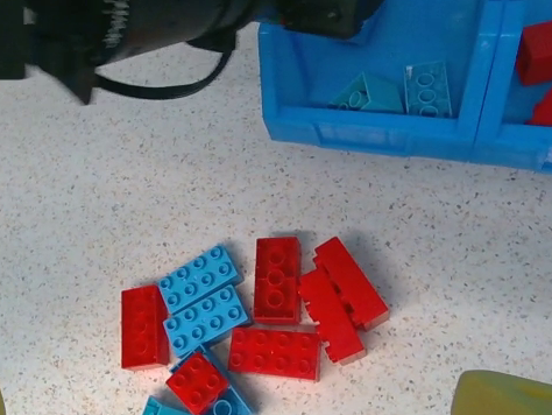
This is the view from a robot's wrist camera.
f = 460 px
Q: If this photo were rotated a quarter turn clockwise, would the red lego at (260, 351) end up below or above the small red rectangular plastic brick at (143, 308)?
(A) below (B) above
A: (A)
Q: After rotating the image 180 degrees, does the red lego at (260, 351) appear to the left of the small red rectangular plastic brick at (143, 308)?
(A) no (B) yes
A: (B)
